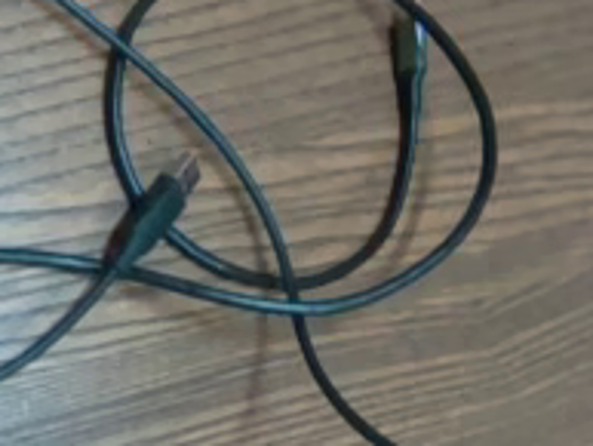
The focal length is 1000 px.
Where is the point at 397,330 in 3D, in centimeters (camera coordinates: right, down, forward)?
(3.6, 4.1, 38.8)

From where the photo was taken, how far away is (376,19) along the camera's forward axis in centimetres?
42.0

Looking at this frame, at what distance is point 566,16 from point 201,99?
0.612 feet

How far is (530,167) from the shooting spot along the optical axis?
1.454ft

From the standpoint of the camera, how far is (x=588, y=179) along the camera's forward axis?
459mm

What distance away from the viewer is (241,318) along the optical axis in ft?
1.16

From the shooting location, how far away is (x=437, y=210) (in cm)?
41.2

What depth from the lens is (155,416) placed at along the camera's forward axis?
32.7cm

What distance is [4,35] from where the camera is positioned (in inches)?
13.10

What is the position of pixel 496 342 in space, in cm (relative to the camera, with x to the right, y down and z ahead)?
(7.5, 4.8, 41.1)

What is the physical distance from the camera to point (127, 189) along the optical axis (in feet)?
1.12

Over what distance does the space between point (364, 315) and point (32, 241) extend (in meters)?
0.13

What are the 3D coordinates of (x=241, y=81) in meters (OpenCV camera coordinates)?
(-0.022, -0.051, 0.379)

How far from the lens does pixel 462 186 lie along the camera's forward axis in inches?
16.60
